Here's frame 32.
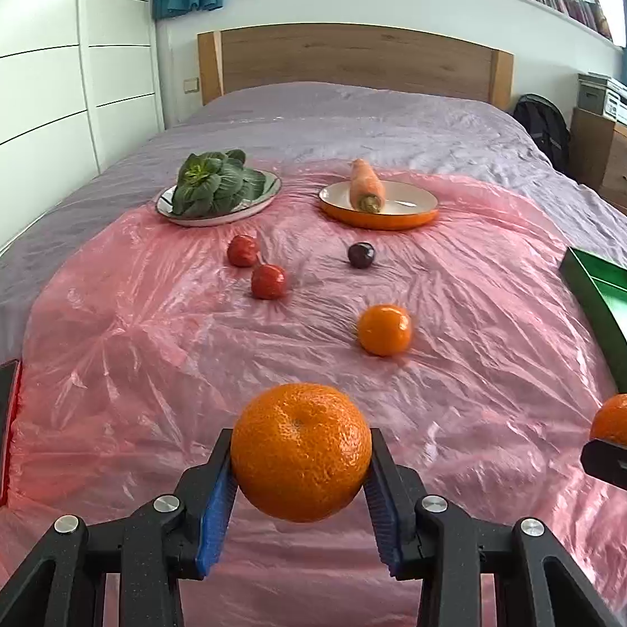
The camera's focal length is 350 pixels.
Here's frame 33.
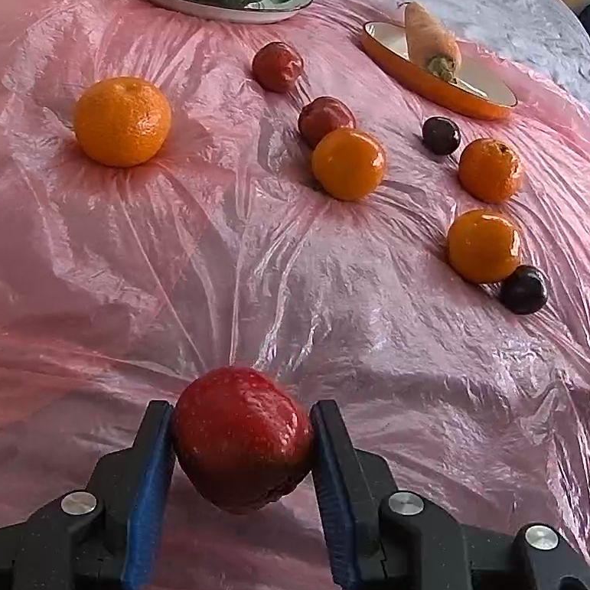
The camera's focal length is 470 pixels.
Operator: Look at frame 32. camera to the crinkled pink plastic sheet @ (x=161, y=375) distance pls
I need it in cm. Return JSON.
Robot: {"result_cm": 23.9}
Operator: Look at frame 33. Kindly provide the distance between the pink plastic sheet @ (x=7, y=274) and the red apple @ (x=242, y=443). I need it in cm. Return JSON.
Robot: {"result_cm": 10.5}
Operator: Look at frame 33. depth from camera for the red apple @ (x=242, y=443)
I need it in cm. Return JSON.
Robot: {"result_cm": 9.7}
